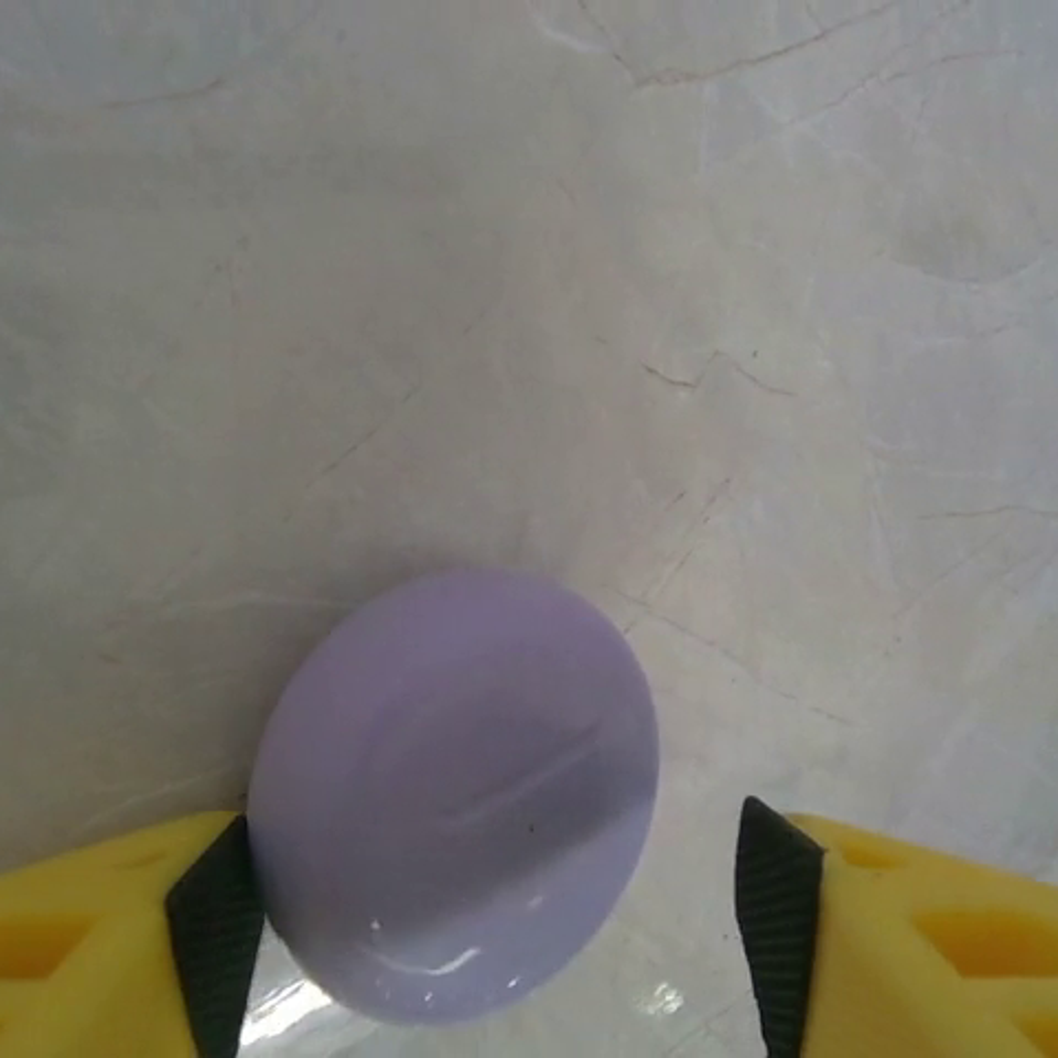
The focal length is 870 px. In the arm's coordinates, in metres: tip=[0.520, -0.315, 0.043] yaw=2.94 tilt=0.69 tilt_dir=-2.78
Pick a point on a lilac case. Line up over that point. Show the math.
Lilac case: pixel (455, 794)
Spot straight below the gripper: (501, 859)
Offset right in the image ≈ -0.008 m
Offset up in the image ≈ 0.011 m
Image right, in the arm's axes = (cos(yaw), sin(yaw)) = (cos(2.94), sin(2.94)) = (-0.980, 0.200)
Image up, in the arm's axes = (-sin(yaw), cos(yaw)) = (-0.200, -0.980)
Move = offset right × image right + offset up × image up = -0.008 × (-0.980, 0.200) + 0.011 × (-0.200, -0.980) = (0.006, -0.012) m
Goal = tip + move = (0.520, -0.315) + (0.006, -0.012) = (0.526, -0.327) m
Length of the move = √(0.006² + (-0.012)²) = 0.013 m
Lined up already (within 0.02 m)? 0.013 < 0.02, so yes
